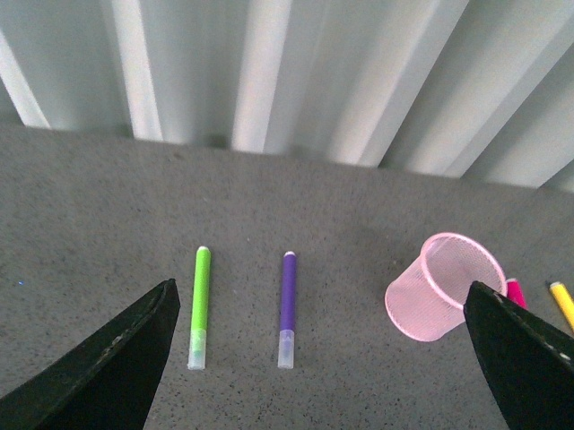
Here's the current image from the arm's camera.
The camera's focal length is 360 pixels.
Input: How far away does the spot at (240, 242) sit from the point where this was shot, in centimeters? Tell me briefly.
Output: From the viewpoint of this photo, the spot at (240, 242) is 44.0 cm away.
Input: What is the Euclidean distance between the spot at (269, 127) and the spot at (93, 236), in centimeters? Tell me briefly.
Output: Straight-line distance, the spot at (269, 127) to the spot at (93, 236): 26.8 cm.
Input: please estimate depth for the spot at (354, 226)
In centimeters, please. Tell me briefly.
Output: The spot at (354, 226) appears at a camera distance of 49.6 cm.
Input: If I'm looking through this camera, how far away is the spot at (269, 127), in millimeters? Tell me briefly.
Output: The spot at (269, 127) has a depth from the camera of 509 mm.
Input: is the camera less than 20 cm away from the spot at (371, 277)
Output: no
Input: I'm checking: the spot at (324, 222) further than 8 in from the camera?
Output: yes
